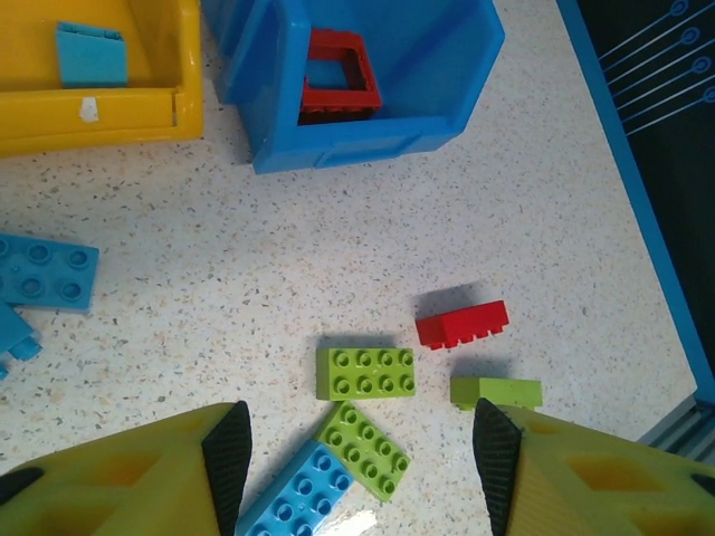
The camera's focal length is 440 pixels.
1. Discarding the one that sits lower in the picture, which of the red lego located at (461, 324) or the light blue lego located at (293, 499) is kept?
The red lego
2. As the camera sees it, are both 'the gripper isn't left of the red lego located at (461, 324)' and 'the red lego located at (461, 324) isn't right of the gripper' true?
No
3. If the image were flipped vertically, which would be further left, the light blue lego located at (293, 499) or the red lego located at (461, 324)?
The light blue lego
